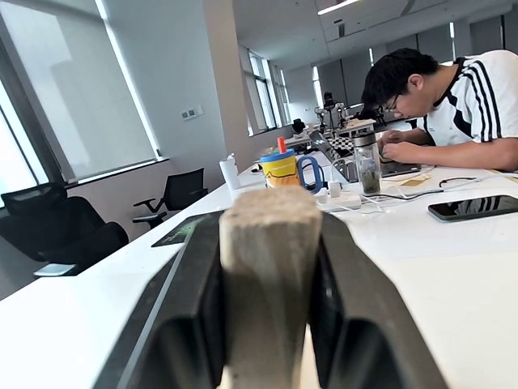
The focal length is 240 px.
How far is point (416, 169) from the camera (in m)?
0.75
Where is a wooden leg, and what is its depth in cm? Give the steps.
Pixel: (270, 228)
Edges: (225, 287), (311, 287)
Span in the image = 311 − 225 = 86 px
Real span ≈ 2.2 cm
Distance from the camera = focal length × real span / span in the image = 240 × 2.2 / 86 = 6.1 cm
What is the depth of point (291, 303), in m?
0.07
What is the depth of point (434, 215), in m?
0.47
